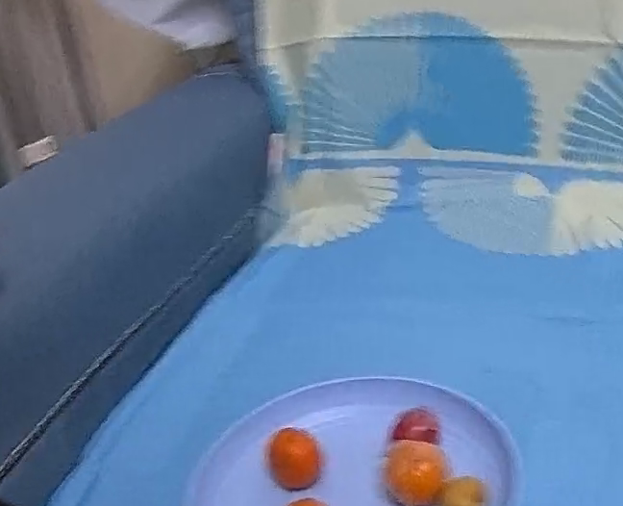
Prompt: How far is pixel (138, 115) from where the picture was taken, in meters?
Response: I'd estimate 0.761 meters.

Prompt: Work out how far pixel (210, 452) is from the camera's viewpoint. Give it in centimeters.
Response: About 44.1 centimeters.

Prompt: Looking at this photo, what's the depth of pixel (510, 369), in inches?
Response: Its depth is about 19.6 inches.

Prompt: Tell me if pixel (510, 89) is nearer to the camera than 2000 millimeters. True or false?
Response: True.

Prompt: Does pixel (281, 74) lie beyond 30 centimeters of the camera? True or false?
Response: True.

